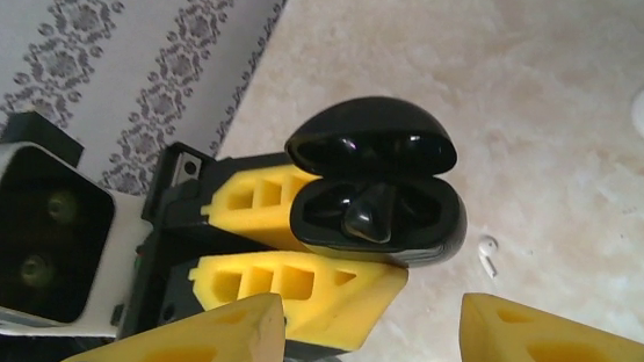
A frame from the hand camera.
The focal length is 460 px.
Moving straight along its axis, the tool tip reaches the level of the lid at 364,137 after 3.8 cm.
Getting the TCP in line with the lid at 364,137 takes 0.2 cm to the left and 2.2 cm up.
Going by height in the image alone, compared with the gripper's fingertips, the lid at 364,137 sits higher.
